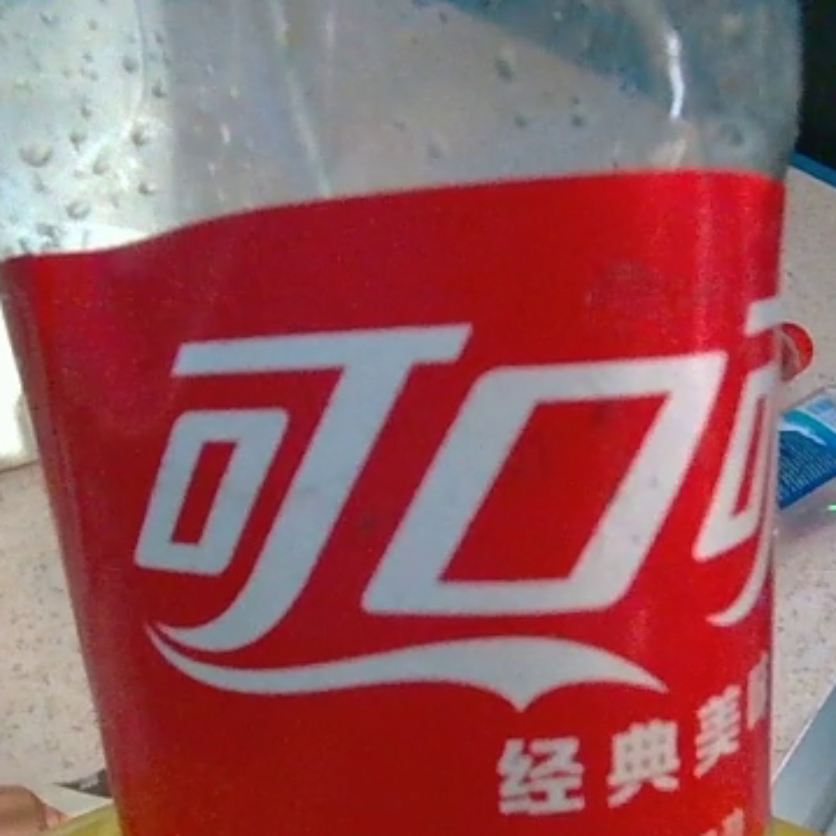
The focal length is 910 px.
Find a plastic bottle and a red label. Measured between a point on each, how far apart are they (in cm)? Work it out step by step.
Plastic bottle: pixel (231, 119), depth ≈ 5.5 cm
Red label: pixel (408, 469), depth ≈ 5.2 cm
Offset across the image ≈ 2.4 cm
Depth offset = 5.5 − 5.2 = 0.3 cm
Distance = √(offset across the image² + depth offset²) = √(2.4² + 0.3²) = 2.4 cm
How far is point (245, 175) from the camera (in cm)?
5.4
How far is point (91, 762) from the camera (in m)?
0.349
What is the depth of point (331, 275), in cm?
5.0
